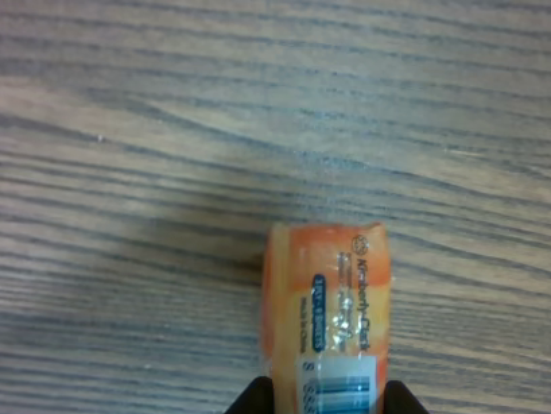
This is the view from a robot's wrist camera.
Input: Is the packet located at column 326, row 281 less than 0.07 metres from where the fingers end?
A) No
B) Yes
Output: B
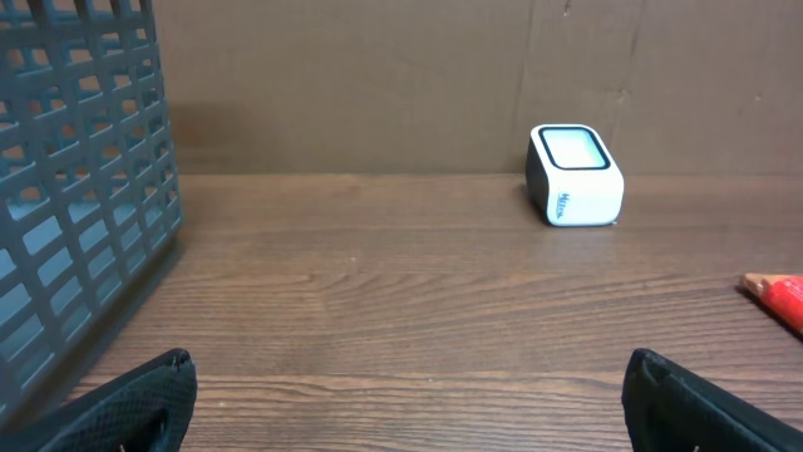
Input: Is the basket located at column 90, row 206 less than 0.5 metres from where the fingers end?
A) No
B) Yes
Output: B
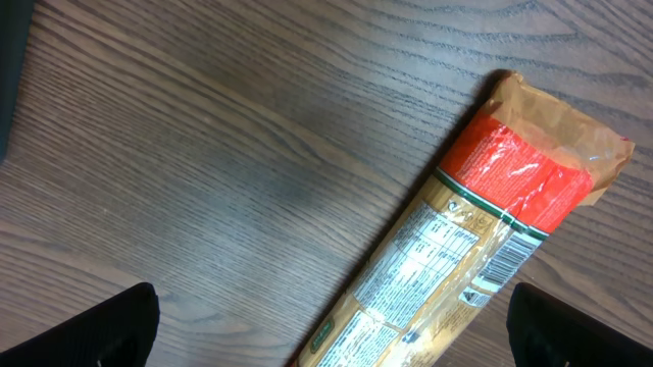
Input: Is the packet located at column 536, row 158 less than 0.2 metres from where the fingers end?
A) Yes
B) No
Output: A
